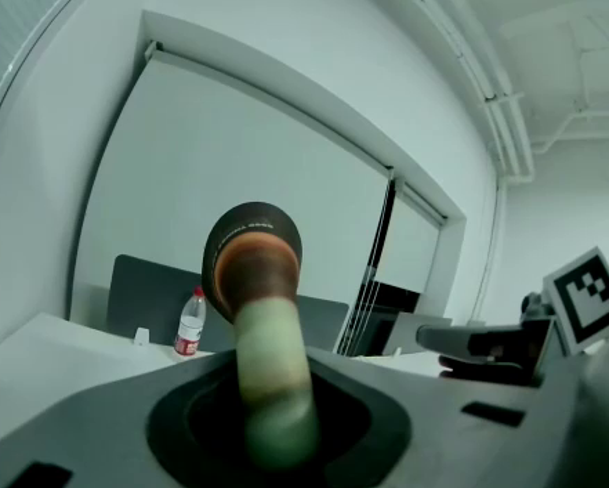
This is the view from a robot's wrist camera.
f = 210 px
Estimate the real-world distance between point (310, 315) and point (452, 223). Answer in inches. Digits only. 59.2
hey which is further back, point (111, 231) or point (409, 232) point (409, 232)
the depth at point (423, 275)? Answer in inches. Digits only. 60.9
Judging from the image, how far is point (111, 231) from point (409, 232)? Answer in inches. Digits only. 63.2
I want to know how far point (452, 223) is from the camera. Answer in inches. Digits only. 61.0
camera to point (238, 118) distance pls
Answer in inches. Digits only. 26.9
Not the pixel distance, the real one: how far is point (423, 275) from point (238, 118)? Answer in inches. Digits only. 63.9
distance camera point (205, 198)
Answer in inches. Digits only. 25.9
